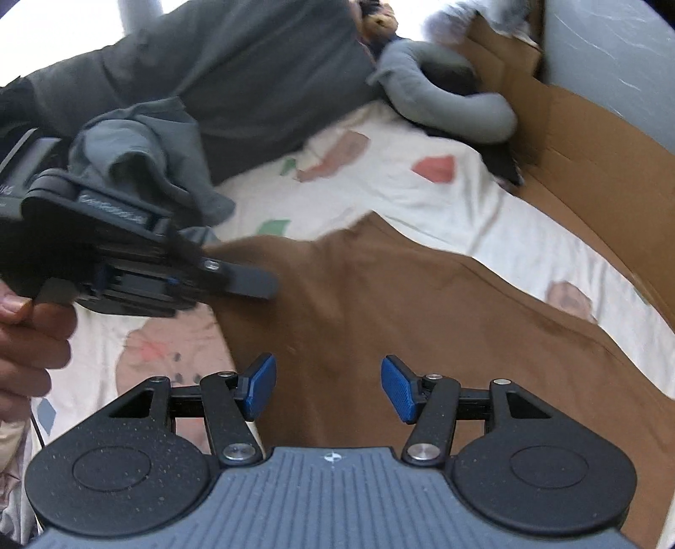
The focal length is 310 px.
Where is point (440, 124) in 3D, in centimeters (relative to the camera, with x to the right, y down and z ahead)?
(18.9, -29.5, 49.7)

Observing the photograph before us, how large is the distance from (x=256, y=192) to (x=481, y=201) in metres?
0.39

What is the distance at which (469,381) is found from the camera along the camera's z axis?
0.923ft

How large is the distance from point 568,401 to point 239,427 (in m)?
0.33

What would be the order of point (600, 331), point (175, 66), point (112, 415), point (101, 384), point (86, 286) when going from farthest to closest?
point (175, 66)
point (101, 384)
point (600, 331)
point (86, 286)
point (112, 415)

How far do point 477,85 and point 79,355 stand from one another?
3.035 feet

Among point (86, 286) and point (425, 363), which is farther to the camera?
point (425, 363)

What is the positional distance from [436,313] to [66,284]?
0.34m

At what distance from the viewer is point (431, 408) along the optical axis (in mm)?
75

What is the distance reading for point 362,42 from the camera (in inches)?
20.68

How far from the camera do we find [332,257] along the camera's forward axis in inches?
15.47

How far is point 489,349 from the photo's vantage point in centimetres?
30.1

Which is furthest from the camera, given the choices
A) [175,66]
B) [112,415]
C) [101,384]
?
[175,66]

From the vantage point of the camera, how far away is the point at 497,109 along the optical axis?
1.568 feet

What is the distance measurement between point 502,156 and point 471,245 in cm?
27.6

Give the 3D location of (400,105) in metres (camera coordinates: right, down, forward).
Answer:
(0.120, -0.345, 0.520)

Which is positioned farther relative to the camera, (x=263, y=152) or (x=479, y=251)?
(x=263, y=152)

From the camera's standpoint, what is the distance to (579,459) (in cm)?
4.4

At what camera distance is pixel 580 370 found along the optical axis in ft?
0.86

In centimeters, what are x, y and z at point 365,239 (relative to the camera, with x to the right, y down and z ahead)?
(3.9, -6.4, 42.0)

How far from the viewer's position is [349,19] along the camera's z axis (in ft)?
1.56

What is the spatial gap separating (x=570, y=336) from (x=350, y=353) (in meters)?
0.26

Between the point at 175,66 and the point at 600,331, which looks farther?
the point at 175,66
